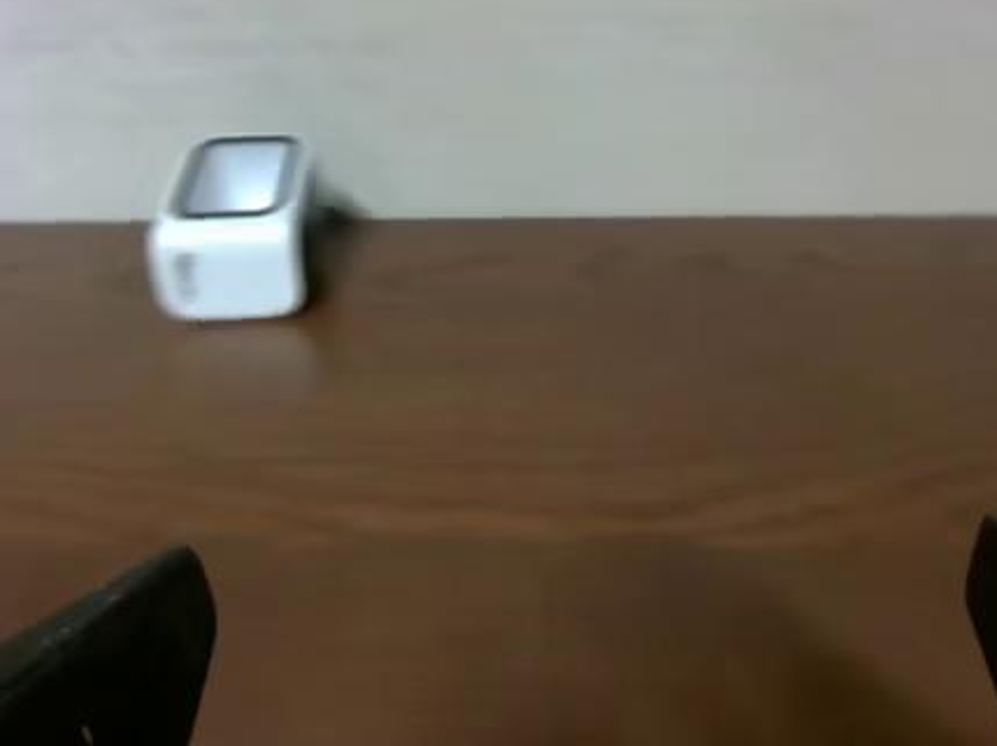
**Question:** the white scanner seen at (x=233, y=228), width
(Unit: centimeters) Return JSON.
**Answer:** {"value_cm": 8.9}

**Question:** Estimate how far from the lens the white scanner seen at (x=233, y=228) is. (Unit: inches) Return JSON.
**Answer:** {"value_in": 17.2}

